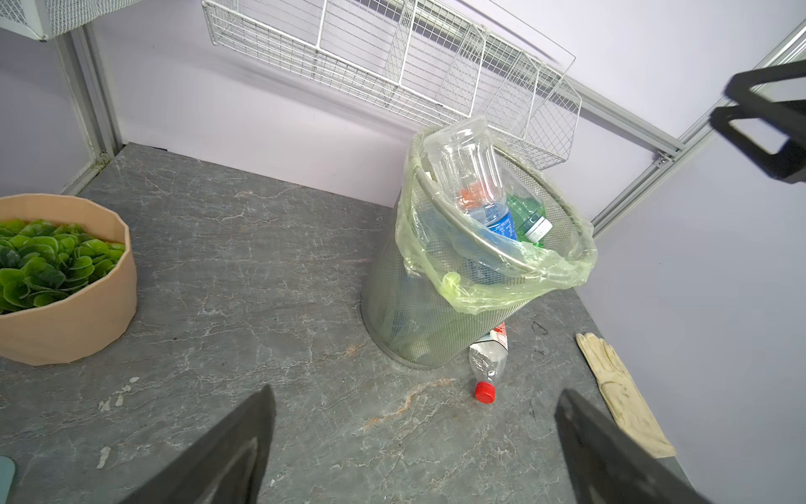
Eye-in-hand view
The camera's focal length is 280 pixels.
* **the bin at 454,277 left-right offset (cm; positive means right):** 5.3
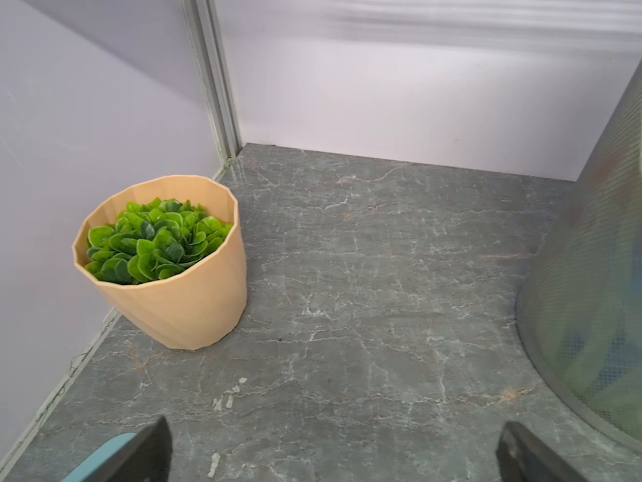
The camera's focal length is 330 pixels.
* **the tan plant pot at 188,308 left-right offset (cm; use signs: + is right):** -11.3
